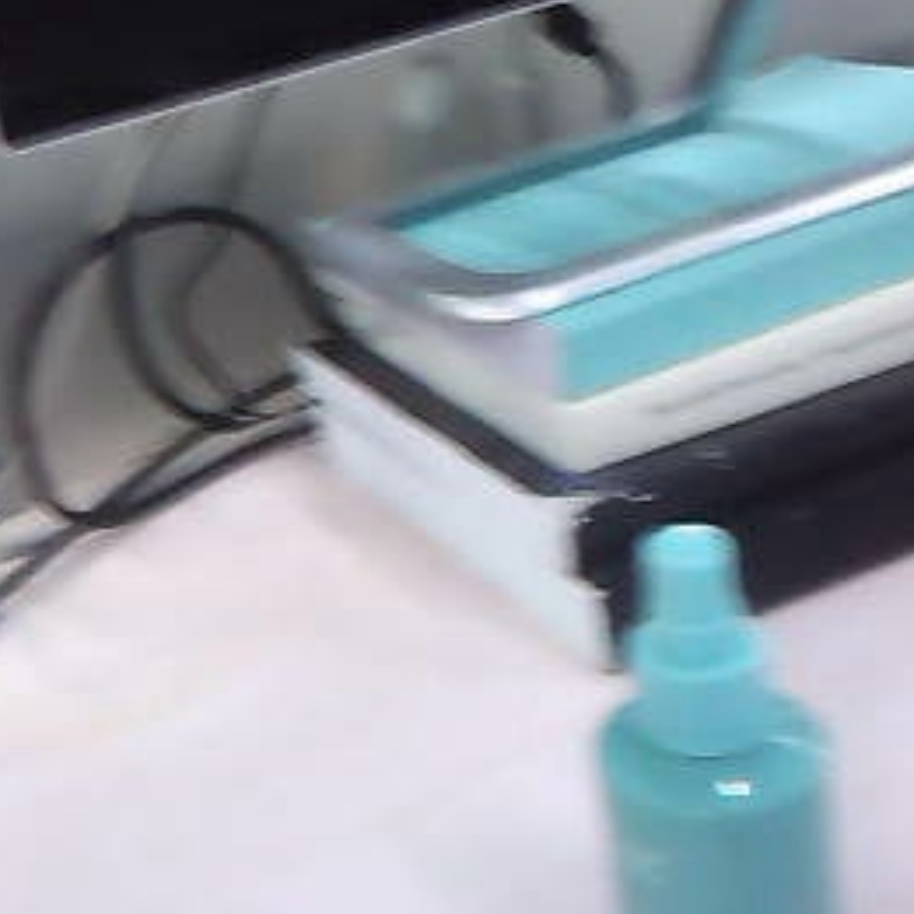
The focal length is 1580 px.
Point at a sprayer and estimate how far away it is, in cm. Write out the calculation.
Location: (726, 852)
Opposite edges: (607, 812), (827, 793)
Span in pixels = √((827 − 607)² + (812 − 793)²) = 221 px
Real span ≈ 4.3 cm
Depth = focal length × real span ÷ span in pixels = 1580 × 4.3 ÷ 221 = 30.7 cm
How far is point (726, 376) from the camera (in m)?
0.51
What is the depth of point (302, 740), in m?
0.48
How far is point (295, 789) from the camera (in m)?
0.46
